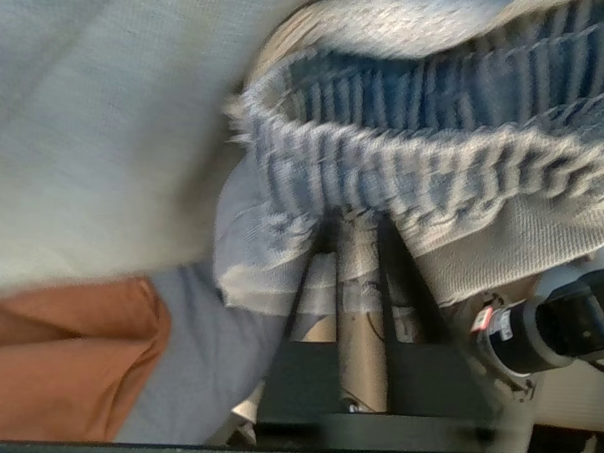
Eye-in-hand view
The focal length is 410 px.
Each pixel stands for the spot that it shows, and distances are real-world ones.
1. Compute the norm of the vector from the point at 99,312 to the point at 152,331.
51 mm
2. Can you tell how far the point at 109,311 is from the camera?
390 mm
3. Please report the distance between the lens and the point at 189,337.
446 mm
